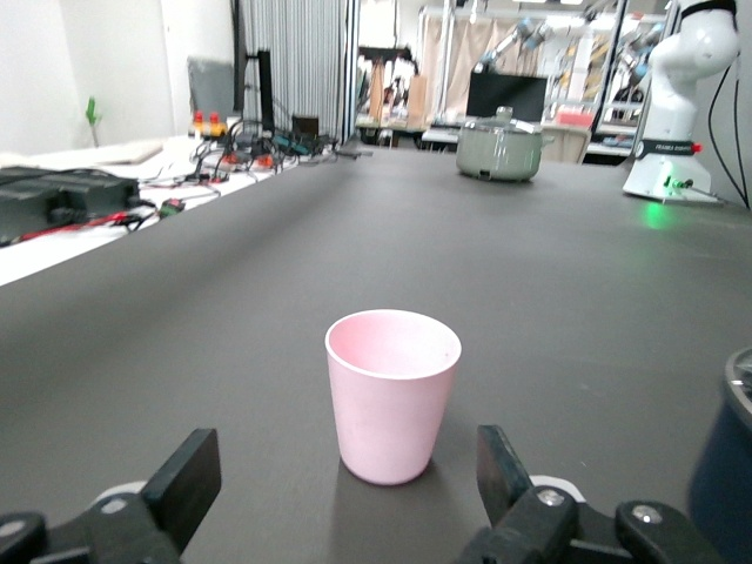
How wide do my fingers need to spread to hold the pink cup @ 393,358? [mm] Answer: 65 mm.
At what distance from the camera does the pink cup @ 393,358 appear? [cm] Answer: 28.5 cm.
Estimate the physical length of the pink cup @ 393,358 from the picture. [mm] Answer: 100 mm.
